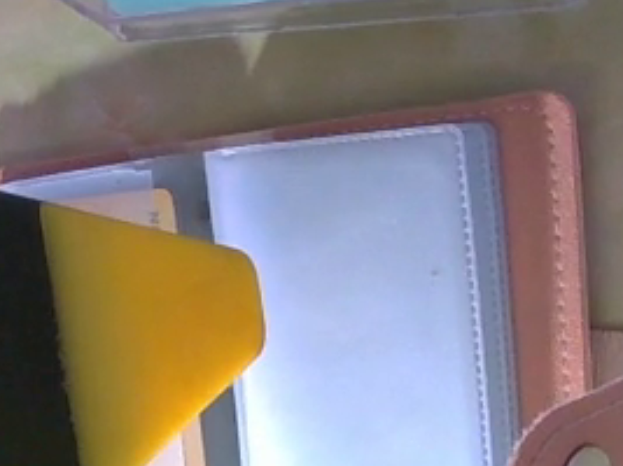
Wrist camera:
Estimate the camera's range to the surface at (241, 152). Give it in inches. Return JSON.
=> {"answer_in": 7.2}
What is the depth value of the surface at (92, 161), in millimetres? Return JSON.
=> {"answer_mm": 220}
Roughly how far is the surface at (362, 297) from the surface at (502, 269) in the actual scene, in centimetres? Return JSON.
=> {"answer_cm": 2.6}
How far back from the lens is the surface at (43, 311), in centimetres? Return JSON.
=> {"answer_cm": 10.0}
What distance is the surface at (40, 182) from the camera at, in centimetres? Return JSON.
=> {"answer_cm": 21.9}
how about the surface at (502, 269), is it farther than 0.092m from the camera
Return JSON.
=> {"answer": true}
